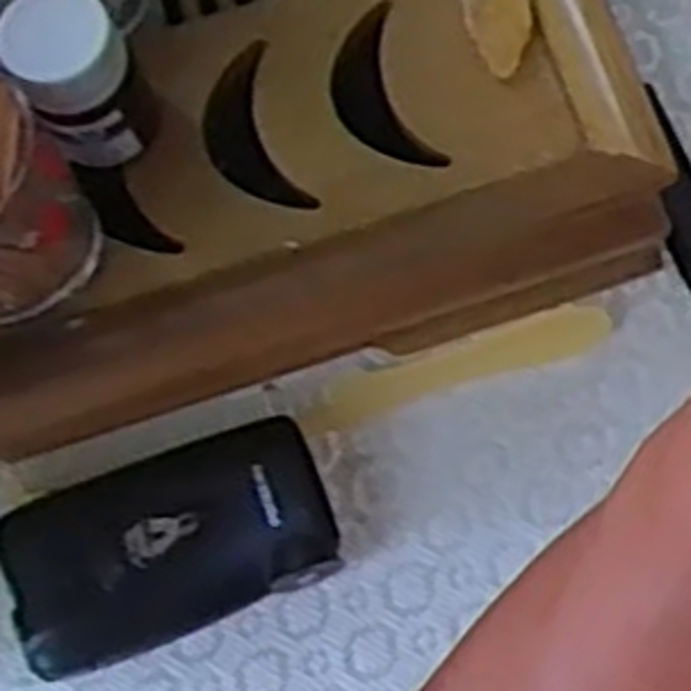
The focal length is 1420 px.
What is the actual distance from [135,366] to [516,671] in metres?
0.14

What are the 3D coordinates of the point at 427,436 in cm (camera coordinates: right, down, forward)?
(2.4, 2.7, 41.9)

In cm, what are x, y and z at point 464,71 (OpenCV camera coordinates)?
(3.2, -7.5, 38.6)

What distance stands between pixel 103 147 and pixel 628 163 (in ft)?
0.45

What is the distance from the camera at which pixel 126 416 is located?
410 mm

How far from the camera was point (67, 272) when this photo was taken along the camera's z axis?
37.0 centimetres

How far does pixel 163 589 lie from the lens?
0.40m

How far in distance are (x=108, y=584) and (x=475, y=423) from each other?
11.2cm

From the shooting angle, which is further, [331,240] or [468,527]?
[468,527]

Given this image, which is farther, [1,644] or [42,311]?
[1,644]

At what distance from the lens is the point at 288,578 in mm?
404

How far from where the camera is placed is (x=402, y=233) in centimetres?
37.2

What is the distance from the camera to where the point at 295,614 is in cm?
41.1

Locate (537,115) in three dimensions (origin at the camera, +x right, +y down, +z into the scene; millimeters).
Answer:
(52, -63, 384)

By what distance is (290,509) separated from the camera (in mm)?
396

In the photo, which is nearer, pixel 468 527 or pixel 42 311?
pixel 42 311

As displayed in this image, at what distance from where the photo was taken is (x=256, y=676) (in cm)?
41.1

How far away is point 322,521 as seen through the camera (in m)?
0.40

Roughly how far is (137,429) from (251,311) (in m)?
0.07

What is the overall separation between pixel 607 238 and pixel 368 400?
88mm

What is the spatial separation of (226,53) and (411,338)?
9.6 cm
